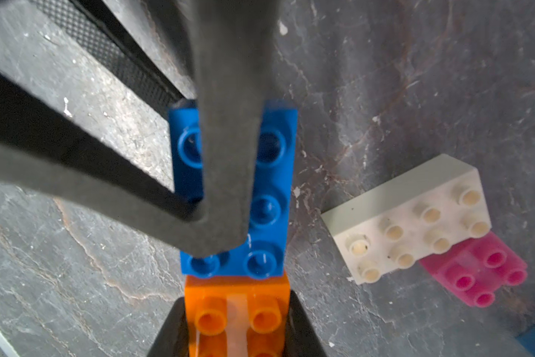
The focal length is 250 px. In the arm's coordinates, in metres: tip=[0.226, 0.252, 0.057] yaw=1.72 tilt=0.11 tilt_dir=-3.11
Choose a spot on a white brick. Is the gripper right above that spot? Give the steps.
White brick: pixel (410, 216)
Where the gripper would land: (231, 317)
Offset right in the picture ≈ 0.081 m
Offset up in the picture ≈ 0.024 m
Picture right, in the arm's axes = (cos(yaw), sin(yaw)) = (cos(1.72), sin(1.72)) = (-0.149, 0.989)
Picture up, in the arm's axes = (-sin(yaw), cos(yaw)) = (-0.989, -0.149)
Move = offset right × picture right + offset up × picture up = 0.081 × (-0.149, 0.989) + 0.024 × (-0.989, -0.149) = (-0.036, 0.077) m
New position = tip + move = (0.226, 0.252) + (-0.036, 0.077) = (0.190, 0.329) m
Distance to move = √((-0.036)² + 0.077²) = 0.085 m
Lined up (within 0.02 m)? 0.085 ≥ 0.02, so no
